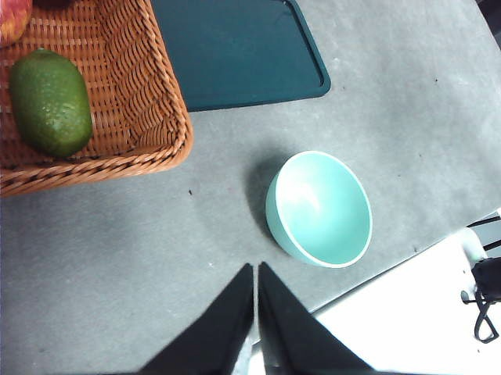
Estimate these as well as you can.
In the camera picture, the jaws need to travel toward the wicker basket at (149,94) by going up.
The avocado at (49,101) lies roughly 209 millimetres from the fingertips.
To be in line with the wicker basket at (149,94), the fingertips should slide 96 millimetres left.
In the gripper's forward direction, the gap from the tips to the wicker basket at (149,94) measures 219 millimetres.
